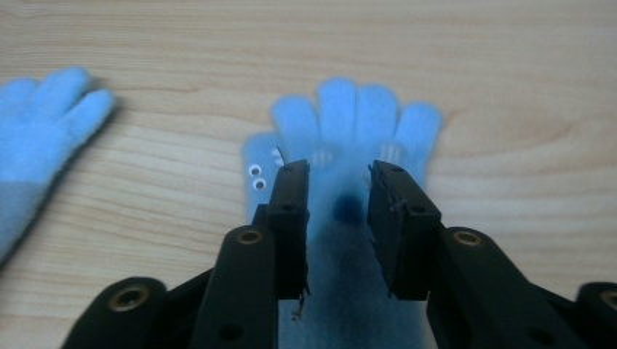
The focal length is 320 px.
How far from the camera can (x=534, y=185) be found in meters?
0.135

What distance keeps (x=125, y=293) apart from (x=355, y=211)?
0.077 metres

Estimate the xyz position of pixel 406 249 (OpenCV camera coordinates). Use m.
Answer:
(0.024, 0.018, 0.076)

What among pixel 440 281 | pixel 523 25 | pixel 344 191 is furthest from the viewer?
pixel 523 25

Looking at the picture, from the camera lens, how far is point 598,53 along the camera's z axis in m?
0.163

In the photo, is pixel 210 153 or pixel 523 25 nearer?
pixel 210 153

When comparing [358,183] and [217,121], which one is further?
[217,121]

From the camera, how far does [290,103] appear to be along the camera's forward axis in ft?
0.520

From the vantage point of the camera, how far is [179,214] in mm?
140

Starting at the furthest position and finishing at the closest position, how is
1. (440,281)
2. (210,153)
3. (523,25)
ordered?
(523,25)
(210,153)
(440,281)

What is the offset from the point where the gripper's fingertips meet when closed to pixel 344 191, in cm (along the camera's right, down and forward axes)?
(0.5, 0.0, 0.9)

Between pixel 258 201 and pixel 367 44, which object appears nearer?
pixel 258 201

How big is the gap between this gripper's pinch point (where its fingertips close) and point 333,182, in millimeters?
12

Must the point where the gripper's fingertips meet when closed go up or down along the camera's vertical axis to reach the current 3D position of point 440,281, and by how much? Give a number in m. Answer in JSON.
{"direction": "down", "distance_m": 0.018}

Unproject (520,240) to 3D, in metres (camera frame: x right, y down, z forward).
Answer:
(0.085, 0.027, 0.125)

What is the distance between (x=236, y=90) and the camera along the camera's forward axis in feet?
0.552

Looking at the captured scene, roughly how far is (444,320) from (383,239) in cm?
2.6

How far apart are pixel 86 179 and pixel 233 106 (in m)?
0.079

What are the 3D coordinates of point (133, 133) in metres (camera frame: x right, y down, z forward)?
(-0.089, -0.021, 0.161)

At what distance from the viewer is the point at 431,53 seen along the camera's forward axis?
0.171 metres

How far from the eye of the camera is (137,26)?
198mm

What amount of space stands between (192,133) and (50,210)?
73 millimetres

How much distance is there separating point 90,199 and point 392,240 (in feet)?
0.457

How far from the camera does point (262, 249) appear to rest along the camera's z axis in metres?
0.068

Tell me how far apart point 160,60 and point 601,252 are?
0.752 feet

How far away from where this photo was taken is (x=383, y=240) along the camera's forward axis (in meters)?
0.087

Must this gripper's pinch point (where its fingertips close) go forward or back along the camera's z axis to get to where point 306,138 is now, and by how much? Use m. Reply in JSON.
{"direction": "forward", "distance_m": 0.032}
